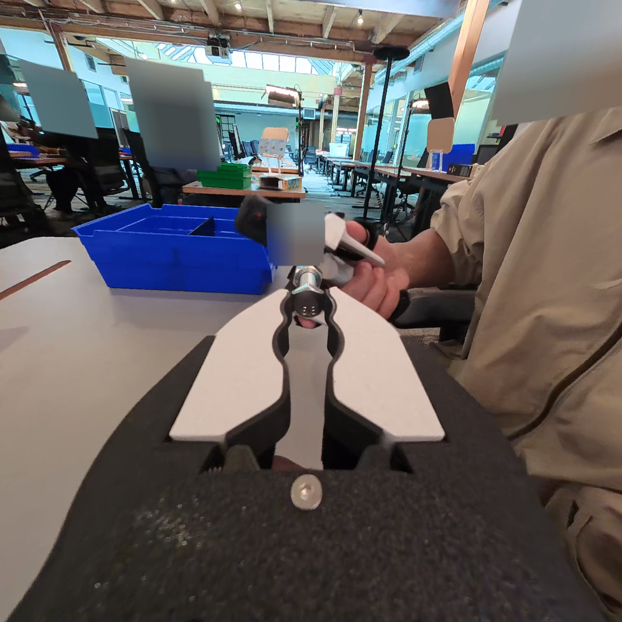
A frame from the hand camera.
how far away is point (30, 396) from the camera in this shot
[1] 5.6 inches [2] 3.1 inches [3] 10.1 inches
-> [3] 10.1 inches
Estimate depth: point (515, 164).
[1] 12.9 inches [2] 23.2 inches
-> [1] 12.9 inches
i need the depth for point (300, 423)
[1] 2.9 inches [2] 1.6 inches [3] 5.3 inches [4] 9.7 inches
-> [4] 9.7 inches
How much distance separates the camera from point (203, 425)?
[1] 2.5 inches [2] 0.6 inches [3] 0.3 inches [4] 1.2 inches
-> [1] 2.5 inches
